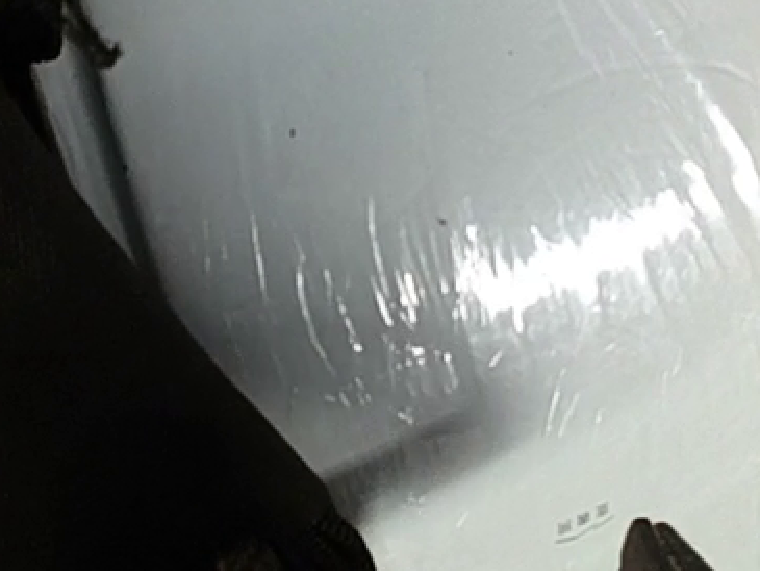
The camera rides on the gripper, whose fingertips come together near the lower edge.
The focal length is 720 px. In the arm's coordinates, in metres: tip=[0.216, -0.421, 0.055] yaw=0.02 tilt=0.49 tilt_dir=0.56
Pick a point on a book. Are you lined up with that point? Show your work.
Book: at (473, 163)
Spot straight below the gripper: (399, 497)
Error right in the picture: about 0.013 m
Error up in the picture: about 0.055 m
Picture right, in the arm's axes = (cos(yaw), sin(yaw)) = (cos(0.02), sin(0.02)) = (1.000, 0.020)
Picture up, in the arm's axes = (-sin(yaw), cos(yaw)) = (-0.020, 1.000)
Move = error right * picture right + error up * picture up = 0.013 * (1.000, 0.020) + 0.055 * (-0.020, 1.000) = (0.012, 0.055) m
Target = tip + move = (0.216, -0.421) + (0.012, 0.055) = (0.228, -0.366) m
Distance to move = sqrt(0.012^2 + 0.055^2) = 0.056 m
Lined up (within 0.02 m)? 0.056 >= 0.02, so no
